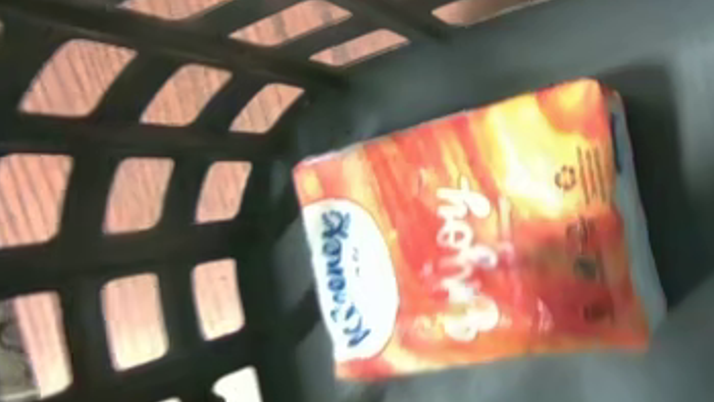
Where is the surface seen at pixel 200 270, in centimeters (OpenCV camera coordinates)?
(-3.7, 1.7, 17.1)

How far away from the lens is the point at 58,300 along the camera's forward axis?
0.472 ft

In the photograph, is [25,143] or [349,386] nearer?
[25,143]

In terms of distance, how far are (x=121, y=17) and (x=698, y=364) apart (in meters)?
0.133

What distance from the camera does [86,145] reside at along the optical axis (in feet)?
0.453

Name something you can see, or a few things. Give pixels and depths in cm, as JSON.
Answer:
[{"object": "orange packet", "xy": [482, 229], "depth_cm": 12.9}]

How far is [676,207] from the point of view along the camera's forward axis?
0.136 metres

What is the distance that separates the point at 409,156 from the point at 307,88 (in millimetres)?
36

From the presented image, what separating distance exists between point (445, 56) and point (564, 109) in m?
0.039

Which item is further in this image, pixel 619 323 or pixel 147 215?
pixel 147 215

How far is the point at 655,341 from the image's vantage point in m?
0.142

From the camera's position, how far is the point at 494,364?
16.3 centimetres

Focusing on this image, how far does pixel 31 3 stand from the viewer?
0.103 m

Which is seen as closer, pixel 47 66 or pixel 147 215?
pixel 47 66

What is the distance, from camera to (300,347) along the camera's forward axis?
0.186m

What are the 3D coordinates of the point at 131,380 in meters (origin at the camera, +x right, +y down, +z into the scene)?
(-0.048, 0.039, 0.154)

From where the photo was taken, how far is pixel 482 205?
0.129m

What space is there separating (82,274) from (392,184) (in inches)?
2.61
